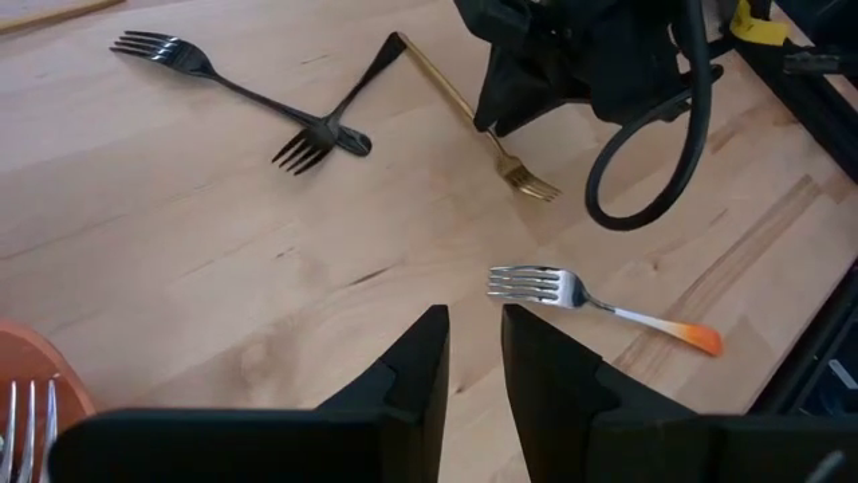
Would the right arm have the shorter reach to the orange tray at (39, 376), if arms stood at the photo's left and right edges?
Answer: no
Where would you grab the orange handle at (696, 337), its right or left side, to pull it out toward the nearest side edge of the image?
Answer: right
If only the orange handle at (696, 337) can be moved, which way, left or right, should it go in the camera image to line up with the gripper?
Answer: left
